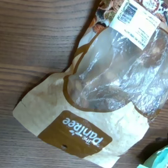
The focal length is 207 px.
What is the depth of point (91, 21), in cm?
26.1
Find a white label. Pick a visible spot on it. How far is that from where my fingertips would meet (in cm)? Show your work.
Where the fingertips would meet: pixel (67, 128), depth ≈ 9.5 cm
White label: pixel (135, 19), depth ≈ 21.7 cm
Ahead = object depth - fingertip depth = 21.7 - 9.5 = 12.2 cm
Right of the fingertips ≈ 7.0 cm
Down from the fingertips ≈ -7.2 cm
Total distance = sqrt(ahead^2 + right^2 + down^2) = sqrt(12.2^2 + 7.0^2 + (-7.2)^2) = 15.8 cm
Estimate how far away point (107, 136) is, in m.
0.23
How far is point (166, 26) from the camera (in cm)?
22.6
